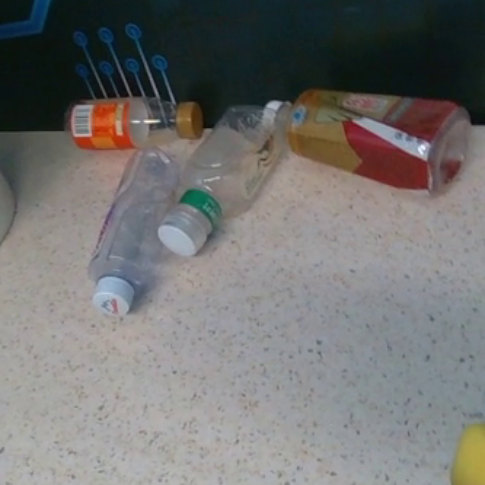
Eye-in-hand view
To grasp the green-capped bottle seen at (x=229, y=171), the jaws have to slide right.
To bring the tool in line with the pale-capped bottle seen at (x=128, y=229), nudge it left.
Moving straight along its axis, the tool tip reaches the level of the amber bottle seen at (x=377, y=140) after 37.5 cm.
To grasp the amber bottle seen at (x=377, y=140), the jaws have to slide right.
